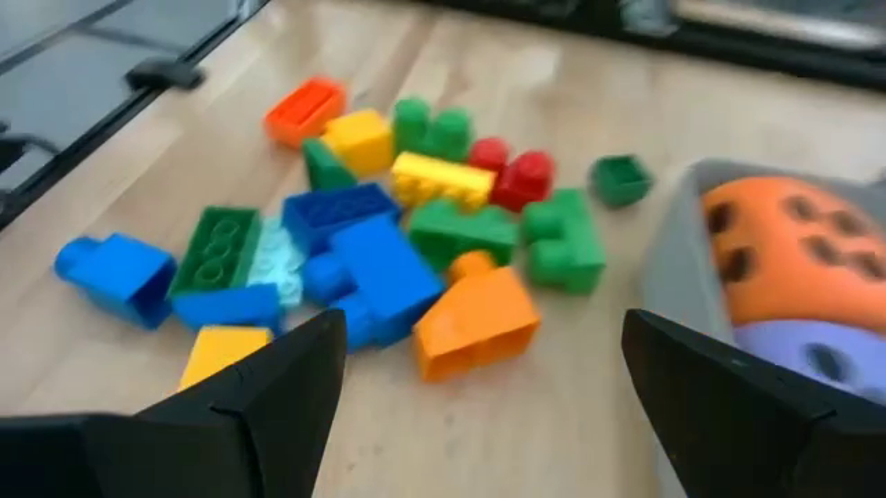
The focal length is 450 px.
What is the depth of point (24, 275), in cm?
24.9
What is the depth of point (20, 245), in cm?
26.1
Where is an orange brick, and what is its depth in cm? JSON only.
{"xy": [475, 331], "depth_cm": 21.8}
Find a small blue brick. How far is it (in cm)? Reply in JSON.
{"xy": [121, 270], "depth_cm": 22.2}
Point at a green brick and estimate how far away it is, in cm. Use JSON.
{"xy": [213, 269], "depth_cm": 24.1}
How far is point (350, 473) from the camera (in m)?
0.201
